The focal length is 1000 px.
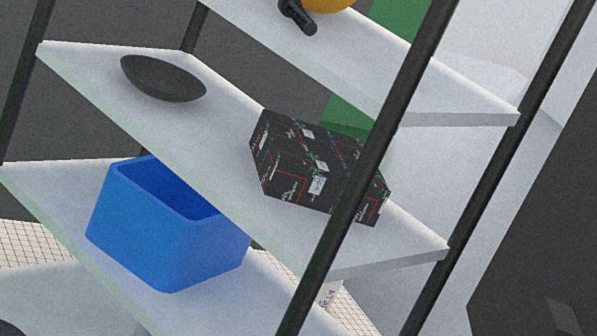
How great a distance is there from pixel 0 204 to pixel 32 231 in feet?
0.620

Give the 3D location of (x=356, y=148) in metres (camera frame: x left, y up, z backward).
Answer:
(-0.053, 0.017, -0.903)

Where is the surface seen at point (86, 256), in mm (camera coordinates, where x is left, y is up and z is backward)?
(191, -80, -896)

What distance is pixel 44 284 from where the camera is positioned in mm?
1074

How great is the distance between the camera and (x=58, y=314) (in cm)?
103.4

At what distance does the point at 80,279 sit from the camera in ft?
3.643

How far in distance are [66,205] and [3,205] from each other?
0.431 m

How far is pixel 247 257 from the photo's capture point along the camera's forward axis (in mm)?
1016

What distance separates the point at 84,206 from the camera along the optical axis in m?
0.973

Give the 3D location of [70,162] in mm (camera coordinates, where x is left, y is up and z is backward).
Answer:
(240, 6, -1047)

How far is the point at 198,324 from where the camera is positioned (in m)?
0.867

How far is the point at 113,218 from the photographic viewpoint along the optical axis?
90.1 cm

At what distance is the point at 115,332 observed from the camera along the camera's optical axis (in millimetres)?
1047

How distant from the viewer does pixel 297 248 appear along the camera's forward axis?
0.758 meters
